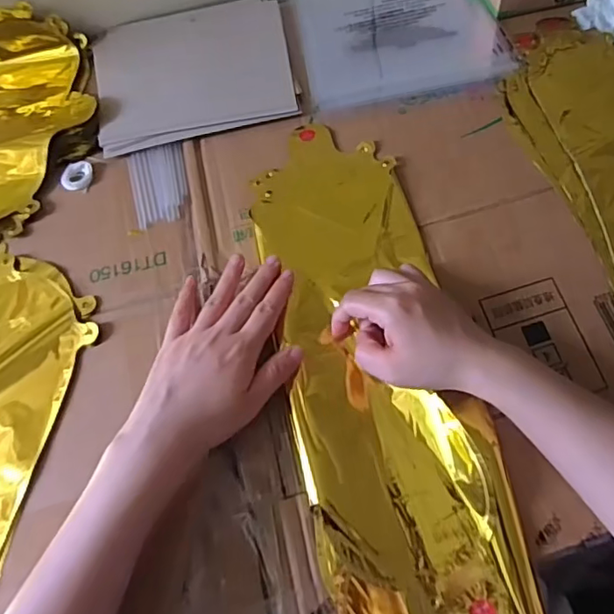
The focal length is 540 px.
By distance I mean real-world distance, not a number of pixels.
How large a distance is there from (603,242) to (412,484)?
0.816ft

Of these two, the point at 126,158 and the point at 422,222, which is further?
the point at 126,158

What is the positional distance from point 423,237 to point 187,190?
0.723 ft

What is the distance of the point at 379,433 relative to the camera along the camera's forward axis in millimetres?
412

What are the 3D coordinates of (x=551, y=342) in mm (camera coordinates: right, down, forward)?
(191, 23, 421)

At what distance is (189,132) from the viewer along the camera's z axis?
0.525 metres

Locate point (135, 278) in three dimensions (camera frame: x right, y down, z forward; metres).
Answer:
(-0.142, -0.031, 0.481)

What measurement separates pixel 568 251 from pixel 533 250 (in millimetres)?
30

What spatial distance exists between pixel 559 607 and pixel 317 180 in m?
0.472

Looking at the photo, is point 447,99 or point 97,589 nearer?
point 97,589

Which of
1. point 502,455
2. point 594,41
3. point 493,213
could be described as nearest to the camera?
point 502,455

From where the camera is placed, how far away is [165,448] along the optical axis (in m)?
0.375

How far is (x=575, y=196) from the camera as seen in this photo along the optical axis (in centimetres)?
45.1

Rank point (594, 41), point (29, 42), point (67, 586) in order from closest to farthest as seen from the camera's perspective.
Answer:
1. point (67, 586)
2. point (594, 41)
3. point (29, 42)

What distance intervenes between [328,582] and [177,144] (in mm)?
383

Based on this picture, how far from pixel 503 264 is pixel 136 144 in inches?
14.27

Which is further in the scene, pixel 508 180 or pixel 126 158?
pixel 126 158

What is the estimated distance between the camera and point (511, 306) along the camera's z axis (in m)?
0.434

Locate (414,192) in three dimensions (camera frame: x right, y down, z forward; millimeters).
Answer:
(99, -108, 476)

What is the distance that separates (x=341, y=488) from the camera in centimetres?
40.4

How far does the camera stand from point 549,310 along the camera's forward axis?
43.0 cm

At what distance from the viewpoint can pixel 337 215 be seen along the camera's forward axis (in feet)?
1.526

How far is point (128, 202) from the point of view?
1.660 ft
